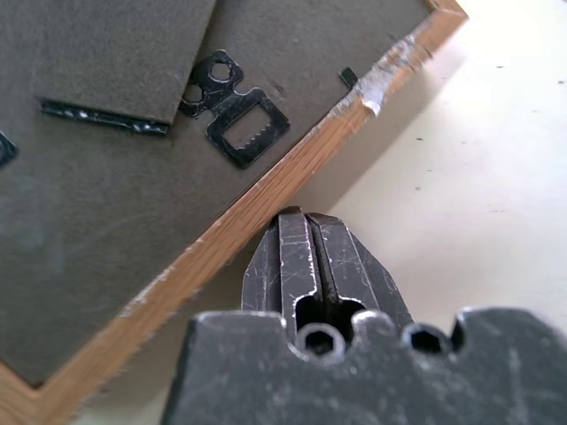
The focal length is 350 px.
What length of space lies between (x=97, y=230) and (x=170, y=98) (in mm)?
41

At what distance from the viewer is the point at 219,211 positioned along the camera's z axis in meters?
0.096

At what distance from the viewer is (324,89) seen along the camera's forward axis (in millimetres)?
109

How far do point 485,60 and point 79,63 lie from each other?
5.47 inches

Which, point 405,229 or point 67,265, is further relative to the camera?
point 405,229

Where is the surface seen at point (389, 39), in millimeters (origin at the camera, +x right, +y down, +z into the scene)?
(36, -57, 114)

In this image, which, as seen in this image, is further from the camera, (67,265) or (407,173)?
(407,173)

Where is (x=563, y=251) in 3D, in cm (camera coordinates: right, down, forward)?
(9.3, 1.3, 11.3)

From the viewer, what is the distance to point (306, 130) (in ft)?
0.347

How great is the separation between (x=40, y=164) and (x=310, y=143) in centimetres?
7.4

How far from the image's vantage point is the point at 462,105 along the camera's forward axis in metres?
0.130

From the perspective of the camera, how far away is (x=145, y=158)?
0.312 ft

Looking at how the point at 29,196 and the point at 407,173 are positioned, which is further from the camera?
the point at 407,173

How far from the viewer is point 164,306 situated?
3.52 inches

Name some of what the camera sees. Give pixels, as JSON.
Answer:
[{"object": "sawtooth hanger", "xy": [231, 119]}]

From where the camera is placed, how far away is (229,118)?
102 millimetres

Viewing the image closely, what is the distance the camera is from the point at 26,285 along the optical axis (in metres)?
0.085

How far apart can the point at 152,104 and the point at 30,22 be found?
40 mm
